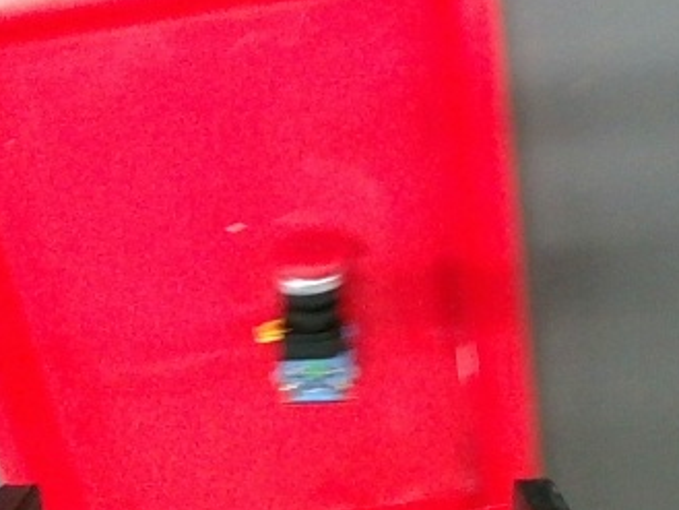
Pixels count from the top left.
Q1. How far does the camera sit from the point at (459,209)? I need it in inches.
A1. Roughly 14.7 in

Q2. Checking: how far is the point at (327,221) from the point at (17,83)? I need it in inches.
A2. Roughly 6.1 in

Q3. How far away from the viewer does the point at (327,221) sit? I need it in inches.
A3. Roughly 14.9 in

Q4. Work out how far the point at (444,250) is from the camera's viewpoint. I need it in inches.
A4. Roughly 15.1 in

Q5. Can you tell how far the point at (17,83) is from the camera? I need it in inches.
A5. Roughly 14.0 in

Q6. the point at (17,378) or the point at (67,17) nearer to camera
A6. The point at (67,17)

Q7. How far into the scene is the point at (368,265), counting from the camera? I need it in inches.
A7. Roughly 15.2 in

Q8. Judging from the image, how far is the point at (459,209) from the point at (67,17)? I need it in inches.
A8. Roughly 7.6 in

